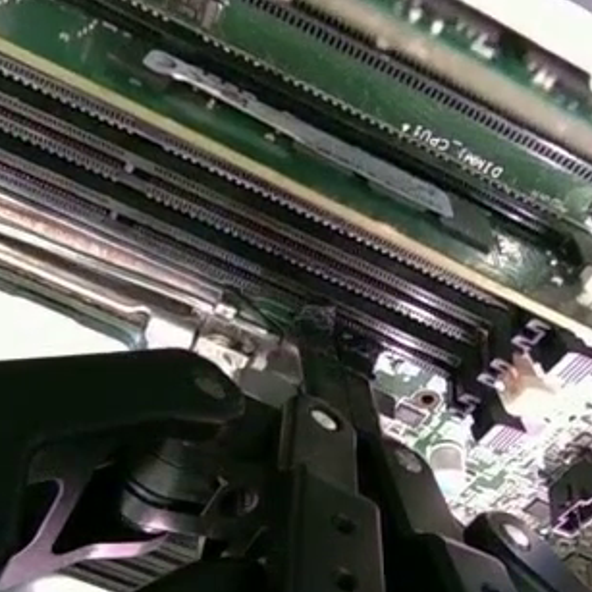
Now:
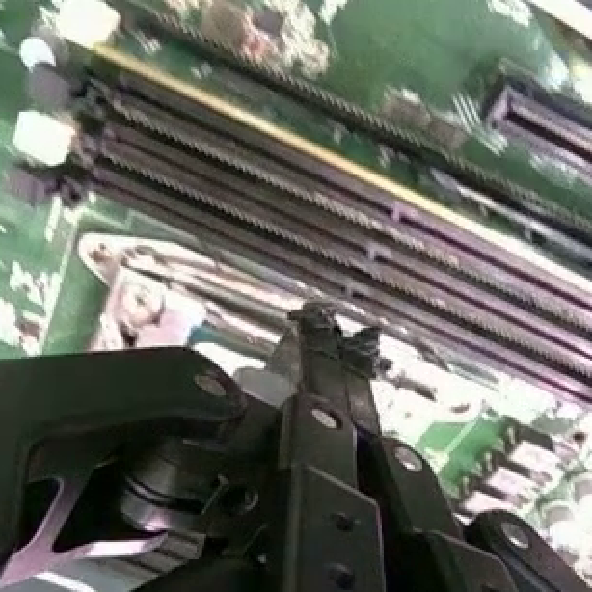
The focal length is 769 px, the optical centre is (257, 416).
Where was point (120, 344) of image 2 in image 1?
out of view
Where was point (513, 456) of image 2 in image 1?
hidden
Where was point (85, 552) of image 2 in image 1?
on the gripper
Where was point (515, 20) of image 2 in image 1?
out of view
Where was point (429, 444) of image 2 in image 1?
hidden
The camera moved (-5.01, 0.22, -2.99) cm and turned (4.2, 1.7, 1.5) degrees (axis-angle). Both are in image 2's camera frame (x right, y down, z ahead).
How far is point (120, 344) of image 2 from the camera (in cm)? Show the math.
In image 1: out of view, so can't triangulate
Estimated depth ≈ 18.4 cm
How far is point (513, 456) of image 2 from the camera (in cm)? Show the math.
In image 1: hidden, so can't triangulate
Estimated depth ≈ 19.1 cm
